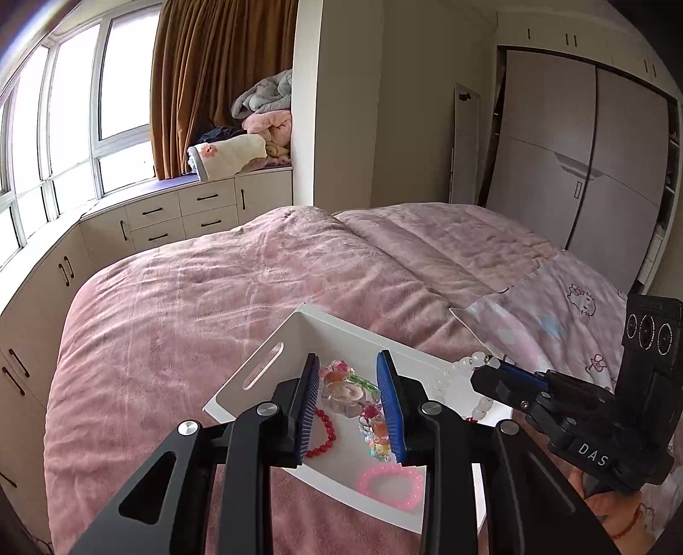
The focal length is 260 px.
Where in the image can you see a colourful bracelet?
[346, 391]

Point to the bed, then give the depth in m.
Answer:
(179, 308), 0.442 m

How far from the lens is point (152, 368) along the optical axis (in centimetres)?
33.1

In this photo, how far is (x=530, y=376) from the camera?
13.4 cm

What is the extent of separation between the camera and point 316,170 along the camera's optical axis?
1.264 metres

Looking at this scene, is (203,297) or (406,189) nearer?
(203,297)

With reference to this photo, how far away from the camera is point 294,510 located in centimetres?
21.5

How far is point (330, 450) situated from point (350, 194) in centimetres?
140.0

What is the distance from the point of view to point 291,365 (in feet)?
1.157

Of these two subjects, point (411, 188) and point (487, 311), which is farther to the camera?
point (411, 188)

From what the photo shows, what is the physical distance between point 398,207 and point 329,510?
1.030 m

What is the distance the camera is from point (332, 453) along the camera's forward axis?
11.05 inches

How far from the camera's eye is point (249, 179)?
139.7 centimetres

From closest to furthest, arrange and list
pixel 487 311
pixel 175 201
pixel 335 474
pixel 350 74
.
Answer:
pixel 335 474 → pixel 487 311 → pixel 350 74 → pixel 175 201

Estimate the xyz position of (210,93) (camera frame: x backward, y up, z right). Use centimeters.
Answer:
(-124.3, 140.6, -93.3)

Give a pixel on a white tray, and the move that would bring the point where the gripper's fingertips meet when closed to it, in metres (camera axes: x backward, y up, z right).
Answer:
(299, 329), offset (-0.213, -0.011, -0.059)

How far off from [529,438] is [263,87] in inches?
80.83

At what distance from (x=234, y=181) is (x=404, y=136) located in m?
1.115

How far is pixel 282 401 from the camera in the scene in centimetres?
8.6

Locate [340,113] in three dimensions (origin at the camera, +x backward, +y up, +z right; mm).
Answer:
(-1122, 938, -23)
